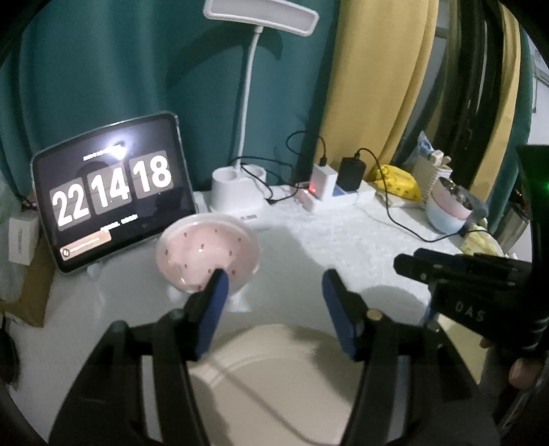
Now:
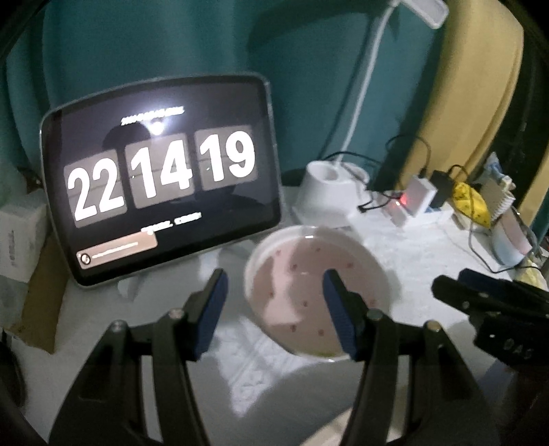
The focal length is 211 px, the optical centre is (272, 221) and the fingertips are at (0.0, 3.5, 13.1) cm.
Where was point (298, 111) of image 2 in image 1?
[203, 131]
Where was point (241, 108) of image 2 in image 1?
[158, 138]
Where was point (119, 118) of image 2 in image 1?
[81, 156]
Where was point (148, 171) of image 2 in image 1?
[102, 189]
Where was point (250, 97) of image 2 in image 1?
[164, 129]
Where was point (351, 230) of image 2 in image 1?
[256, 217]
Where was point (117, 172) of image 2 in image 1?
[83, 192]
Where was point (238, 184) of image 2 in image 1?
[160, 192]
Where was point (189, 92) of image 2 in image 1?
[124, 133]
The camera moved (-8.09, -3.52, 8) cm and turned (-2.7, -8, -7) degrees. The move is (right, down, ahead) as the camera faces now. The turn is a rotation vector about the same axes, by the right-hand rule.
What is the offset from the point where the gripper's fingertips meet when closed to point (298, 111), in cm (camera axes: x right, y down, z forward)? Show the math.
In image 1: (203, 131)
Lens distortion: too large to triangulate
Depth ≈ 23.8 cm
Right of the camera ≈ 3.1 cm
Down from the camera ≈ -13.8 cm
Offset = (right, down, depth) - fingertips = (3.1, -13.8, 23.8) - (0.0, 3.5, 13.1) = (3.1, -17.3, 10.7) cm
Between the fingers? no
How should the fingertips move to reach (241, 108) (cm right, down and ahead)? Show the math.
In image 1: (158, 138)
Lens distortion: too large to triangulate
Depth ≈ 19.1 cm
Right of the camera ≈ -3.2 cm
Down from the camera ≈ -11.4 cm
Offset = (right, down, depth) - fingertips = (-3.2, -11.4, 19.1) - (0.0, 3.5, 13.1) = (-3.2, -14.9, 6.0) cm
Between the fingers? no
